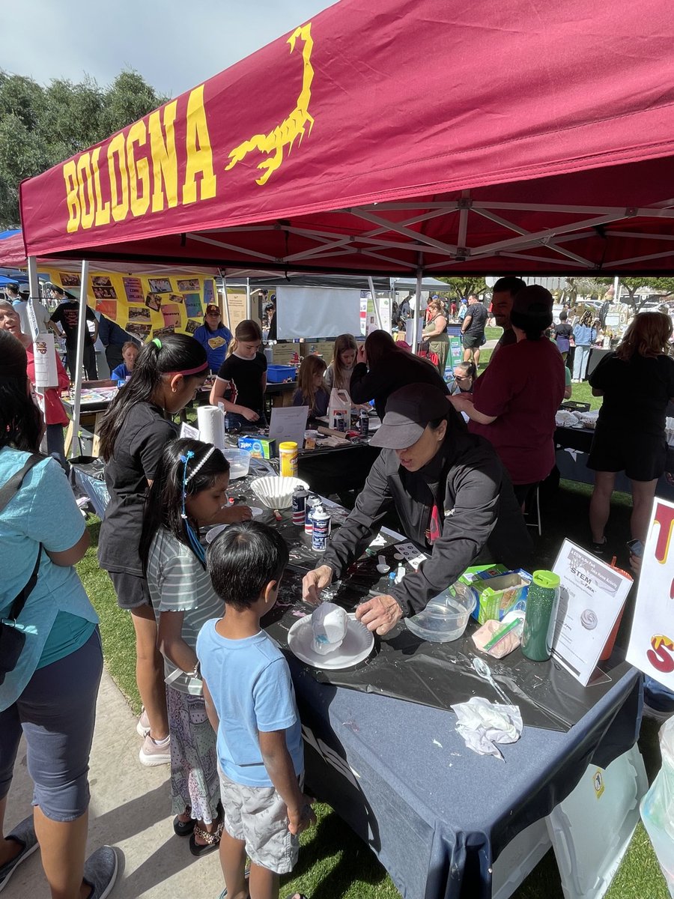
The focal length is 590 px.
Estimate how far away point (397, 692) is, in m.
1.408
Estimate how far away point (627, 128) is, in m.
1.021
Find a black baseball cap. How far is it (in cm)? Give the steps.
Pixel: (410, 415)
Edge pixels: (374, 446), (439, 388)
Span in the image = sqrt((439 - 374)^2 + (446 - 388)^2) = 87 px
Real span: about 24.7 cm
Distance = focal length * real span / span in the image = 590 * 24.7 / 87 = 167.5 cm
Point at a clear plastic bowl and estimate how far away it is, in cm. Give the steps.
Pixel: (445, 615)
Edge pixels: (417, 635), (475, 592)
Span in the image = sqrt((475 - 417)^2 + (635 - 592)^2) = 72 px
Real span: about 20.2 cm
Distance = focal length * real span / span in the image = 590 * 20.2 / 72 = 165.5 cm
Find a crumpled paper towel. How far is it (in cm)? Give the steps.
Pixel: (487, 724)
Edge pixels: (452, 709), (520, 733)
Span in the image = sqrt((520 - 452)^2 + (733 - 709)^2) = 72 px
Real span: about 16.4 cm
Distance = focal length * real span / span in the image = 590 * 16.4 / 72 = 134.4 cm
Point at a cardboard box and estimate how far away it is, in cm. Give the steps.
Pixel: (497, 590)
Edge pixels: (459, 579), (527, 590)
Span in the image = sqrt((527 - 459)^2 + (590 - 579)^2) = 69 px
Real span: about 20.1 cm
Distance = focal length * real span / span in the image = 590 * 20.1 / 69 = 171.9 cm
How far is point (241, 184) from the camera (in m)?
1.854
